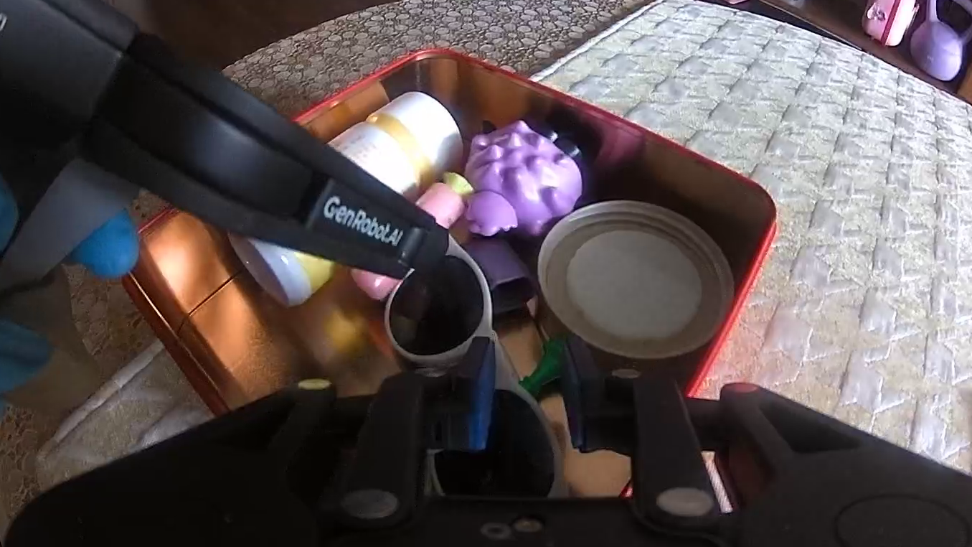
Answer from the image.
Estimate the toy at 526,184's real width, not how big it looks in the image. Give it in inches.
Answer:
About 1.8 in
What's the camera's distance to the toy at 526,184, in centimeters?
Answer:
About 20.7 cm
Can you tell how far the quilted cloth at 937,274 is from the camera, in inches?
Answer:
About 9.6 in
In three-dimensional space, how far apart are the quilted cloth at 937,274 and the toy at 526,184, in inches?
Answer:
About 9.7 in
